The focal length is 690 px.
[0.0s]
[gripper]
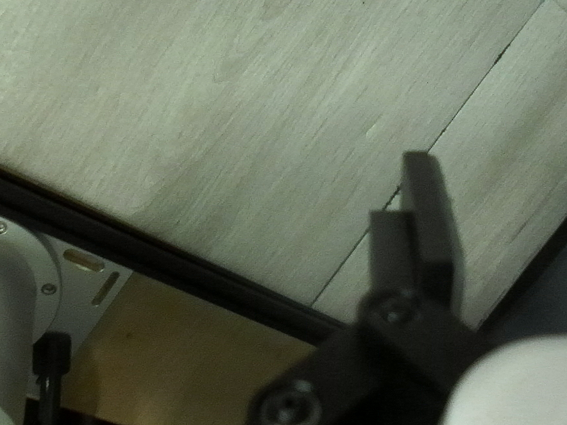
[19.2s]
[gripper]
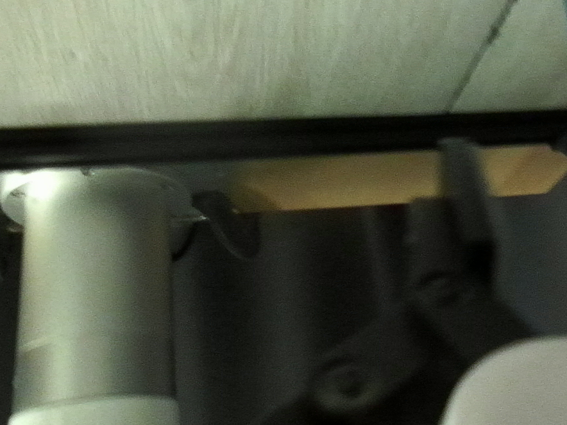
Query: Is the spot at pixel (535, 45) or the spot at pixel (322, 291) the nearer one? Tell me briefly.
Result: The spot at pixel (535, 45) is nearer.
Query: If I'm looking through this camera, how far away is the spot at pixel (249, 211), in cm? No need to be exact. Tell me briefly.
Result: The depth is 59 centimetres.
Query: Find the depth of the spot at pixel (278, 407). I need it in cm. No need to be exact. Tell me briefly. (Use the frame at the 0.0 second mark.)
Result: Approximately 10 centimetres.
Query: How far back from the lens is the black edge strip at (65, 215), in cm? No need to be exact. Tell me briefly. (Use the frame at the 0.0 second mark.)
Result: 47 centimetres, roughly.
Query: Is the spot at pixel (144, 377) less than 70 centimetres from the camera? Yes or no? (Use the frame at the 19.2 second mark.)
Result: Yes.
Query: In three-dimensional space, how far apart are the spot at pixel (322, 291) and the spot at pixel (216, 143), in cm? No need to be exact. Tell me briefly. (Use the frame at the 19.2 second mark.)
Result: Roughly 27 centimetres in a straight line.
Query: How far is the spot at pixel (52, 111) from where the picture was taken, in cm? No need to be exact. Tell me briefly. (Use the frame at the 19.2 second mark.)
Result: The depth is 41 centimetres.
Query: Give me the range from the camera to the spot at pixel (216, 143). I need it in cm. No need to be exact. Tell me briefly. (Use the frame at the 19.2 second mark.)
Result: About 45 centimetres.
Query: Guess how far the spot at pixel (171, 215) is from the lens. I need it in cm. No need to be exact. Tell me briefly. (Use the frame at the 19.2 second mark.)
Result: Around 49 centimetres.
